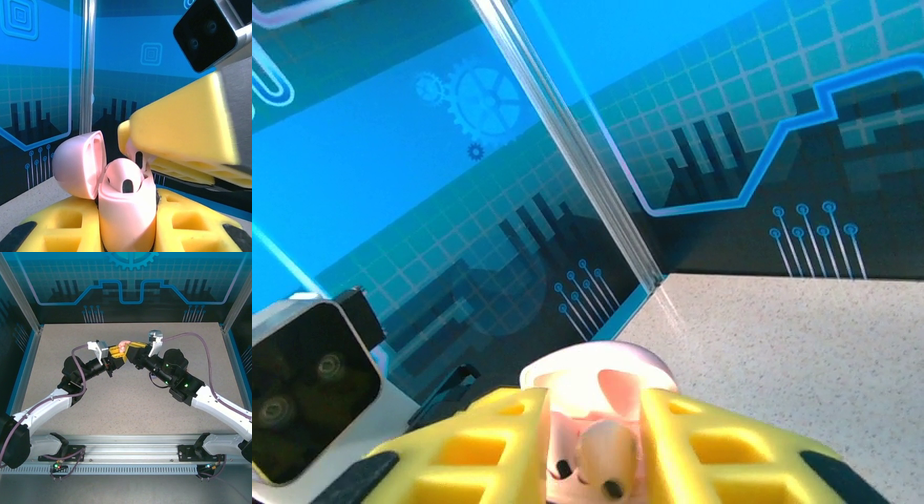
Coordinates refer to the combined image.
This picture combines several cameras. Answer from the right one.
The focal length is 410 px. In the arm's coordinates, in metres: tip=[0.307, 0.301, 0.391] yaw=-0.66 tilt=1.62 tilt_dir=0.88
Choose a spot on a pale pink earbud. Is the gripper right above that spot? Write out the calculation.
Pale pink earbud: at (606, 454)
Where the gripper would land: (616, 436)
Gap right in the image ≈ -0.003 m
Gap up in the image ≈ -0.004 m
Image right, in the arm's axes = (cos(yaw), sin(yaw)) = (cos(-0.66), sin(-0.66)) = (0.790, -0.613)
Image up, in the arm's axes = (-sin(yaw), cos(yaw)) = (0.613, 0.790)
Move = gap right × image right + gap up × image up = -0.003 × (0.790, -0.613) + (-0.004) × (0.613, 0.790) = (-0.005, -0.001) m
New position = tip + move = (0.307, 0.301) + (-0.005, -0.001) = (0.302, 0.300) m
Distance to move = √((-0.005)² + (-0.001)²) = 0.005 m
Lined up (within 0.02 m)? 0.005 < 0.02, so yes
